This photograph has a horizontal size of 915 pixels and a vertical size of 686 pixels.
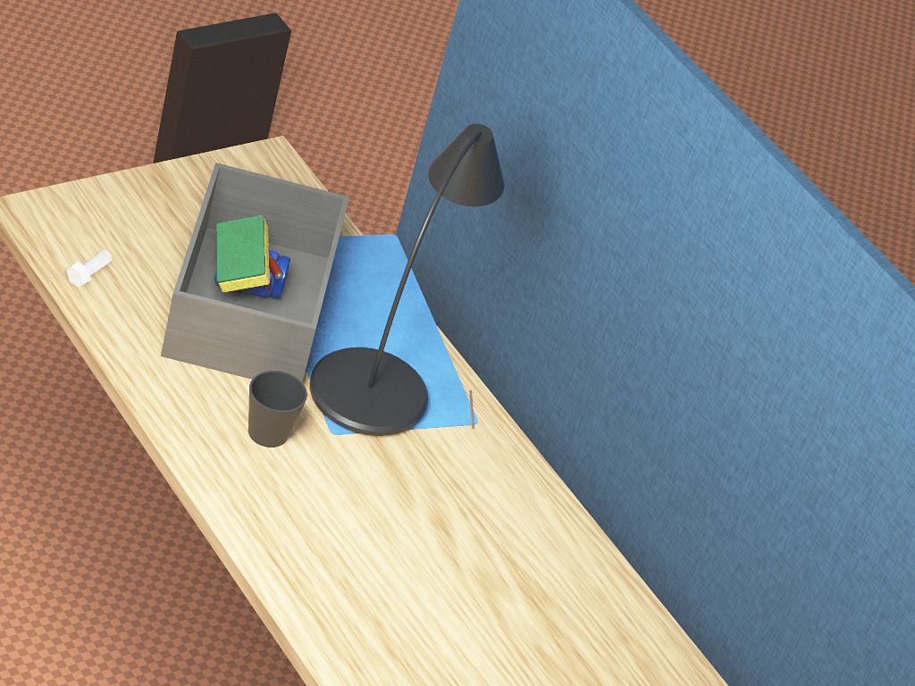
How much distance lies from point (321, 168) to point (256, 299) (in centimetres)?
163.3

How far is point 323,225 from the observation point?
143.81 inches

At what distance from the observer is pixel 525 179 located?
12.739 feet

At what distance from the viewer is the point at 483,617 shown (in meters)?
3.24

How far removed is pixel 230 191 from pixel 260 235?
144mm

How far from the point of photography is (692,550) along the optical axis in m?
3.75

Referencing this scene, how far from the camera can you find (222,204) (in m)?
3.65

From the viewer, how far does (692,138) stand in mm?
3516

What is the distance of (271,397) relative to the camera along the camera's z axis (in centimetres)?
339.7

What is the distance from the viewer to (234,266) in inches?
137.51

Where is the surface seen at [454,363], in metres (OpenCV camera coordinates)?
(-0.005, 0.029, 3.590)

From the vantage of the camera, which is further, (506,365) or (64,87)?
(64,87)

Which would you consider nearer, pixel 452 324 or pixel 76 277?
pixel 76 277

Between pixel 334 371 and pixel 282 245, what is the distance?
280mm

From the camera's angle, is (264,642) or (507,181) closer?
(507,181)

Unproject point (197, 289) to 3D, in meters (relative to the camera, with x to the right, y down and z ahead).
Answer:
(-0.373, -0.076, 3.577)

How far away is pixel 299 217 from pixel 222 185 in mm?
122
